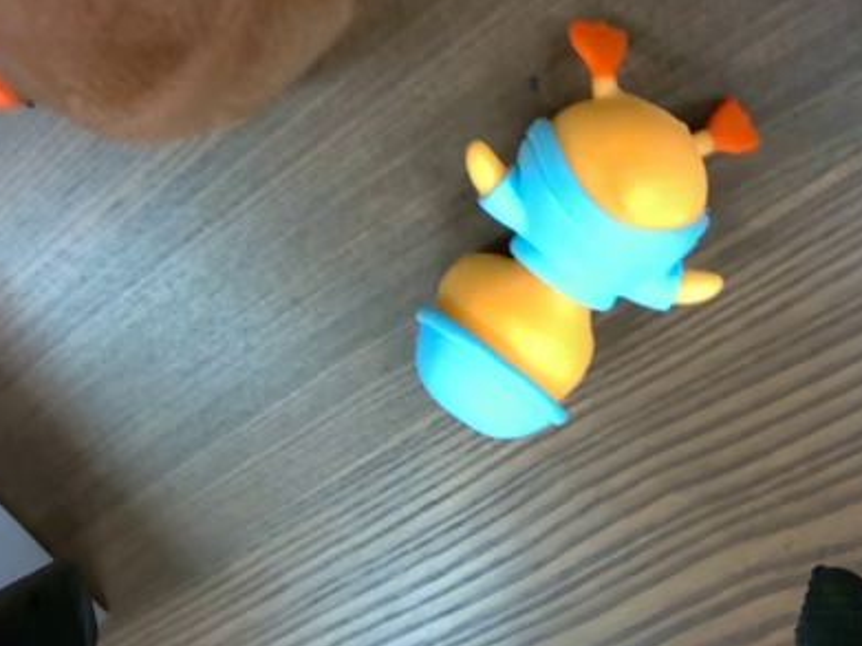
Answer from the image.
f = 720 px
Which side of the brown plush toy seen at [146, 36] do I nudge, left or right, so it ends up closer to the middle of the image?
left
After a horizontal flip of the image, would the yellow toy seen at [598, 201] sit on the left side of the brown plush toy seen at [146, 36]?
yes
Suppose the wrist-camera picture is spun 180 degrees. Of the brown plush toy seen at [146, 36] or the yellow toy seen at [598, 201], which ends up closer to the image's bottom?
the brown plush toy
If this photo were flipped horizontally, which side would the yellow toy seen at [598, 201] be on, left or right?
left
